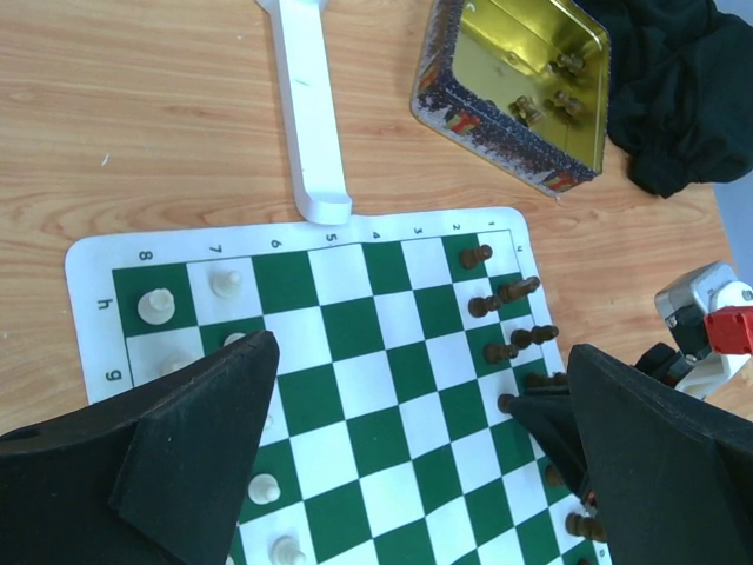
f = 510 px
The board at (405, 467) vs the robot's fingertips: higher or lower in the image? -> The board at (405, 467) is lower in the image.
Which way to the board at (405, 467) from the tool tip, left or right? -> The answer is left.
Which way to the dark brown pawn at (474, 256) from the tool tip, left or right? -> The answer is right.
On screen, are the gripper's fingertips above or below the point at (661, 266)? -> The gripper's fingertips appear below the point at (661, 266) in the 2D image.
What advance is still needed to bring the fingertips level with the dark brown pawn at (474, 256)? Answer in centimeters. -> About 18.7 cm along the axis.
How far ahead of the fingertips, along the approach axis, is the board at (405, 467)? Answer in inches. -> 1.6 in forward.
